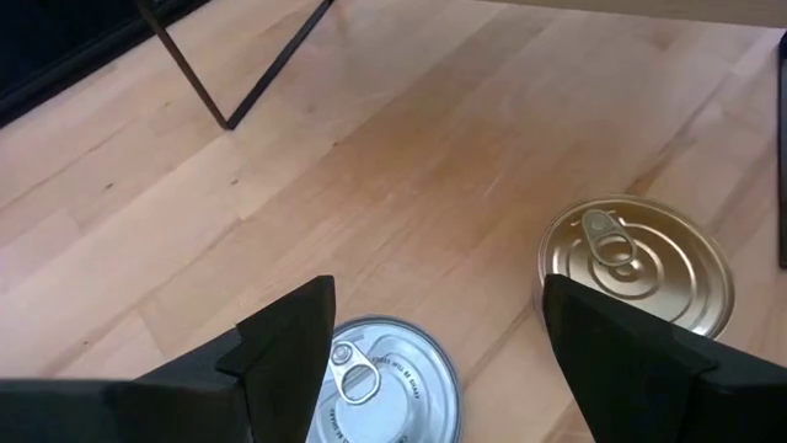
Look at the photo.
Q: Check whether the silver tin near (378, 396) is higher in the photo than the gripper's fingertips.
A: no
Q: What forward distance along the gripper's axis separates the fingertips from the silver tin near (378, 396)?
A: ~7.4 cm
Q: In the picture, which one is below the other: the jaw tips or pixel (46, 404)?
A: pixel (46, 404)
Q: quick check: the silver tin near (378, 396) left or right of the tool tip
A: left
